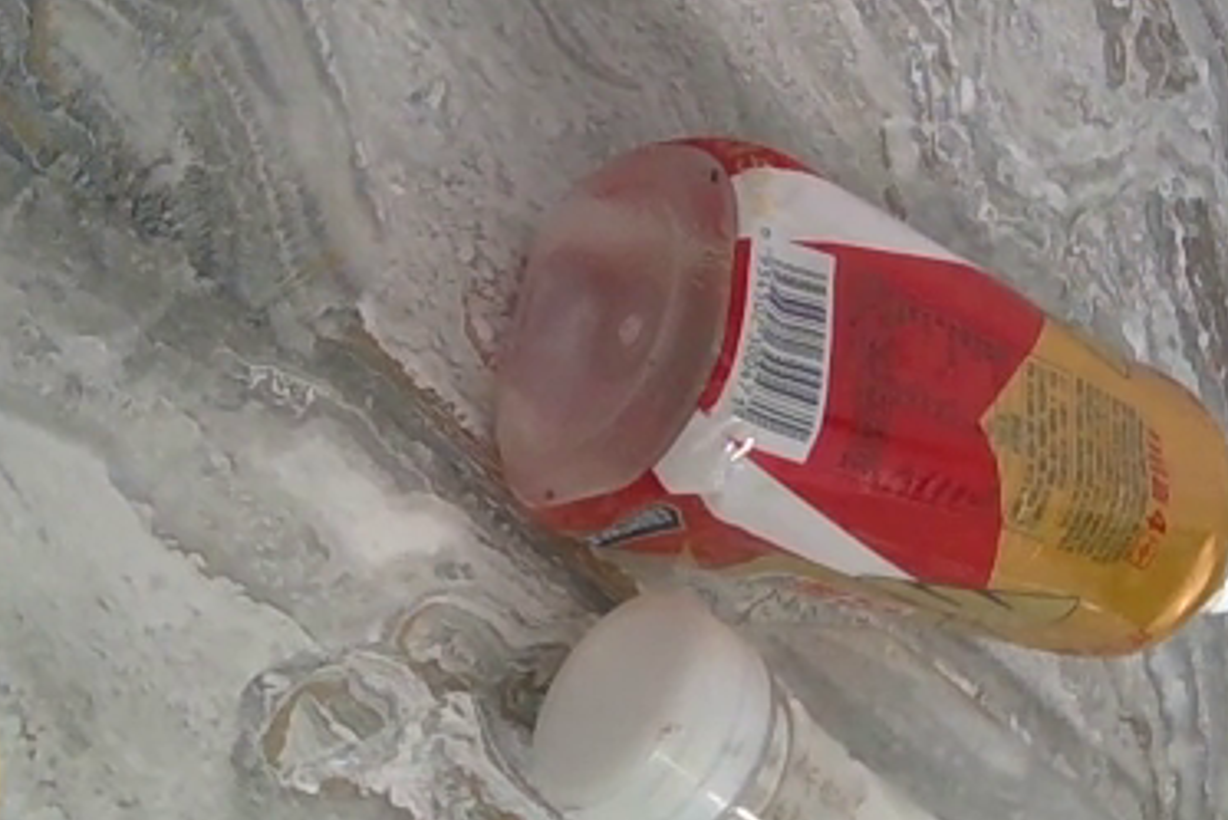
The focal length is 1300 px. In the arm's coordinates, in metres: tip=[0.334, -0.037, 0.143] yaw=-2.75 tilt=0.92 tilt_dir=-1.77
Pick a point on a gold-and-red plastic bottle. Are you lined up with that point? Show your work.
Gold-and-red plastic bottle: pixel (758, 380)
Where the gripper would land if it went straight down: (121, 673)
Gap right in the picture: about 0.069 m
Gap up in the picture: about 0.041 m
Picture right, in the arm's axes = (cos(yaw), sin(yaw)) = (cos(-2.75), sin(-2.75)) = (-0.924, -0.382)
Picture up, in the arm's axes = (-sin(yaw), cos(yaw)) = (0.382, -0.924)
Move = gap right * picture right + gap up * picture up = 0.069 * (-0.924, -0.382) + 0.041 * (0.382, -0.924) = (-0.048, -0.064) m
New position = tip + move = (0.334, -0.037) + (-0.048, -0.064) = (0.286, -0.101) m
Length of the move = sqrt((-0.048)^2 + (-0.064)^2) = 0.080 m
Lined up (within 0.02 m)? 0.080 >= 0.02, so no
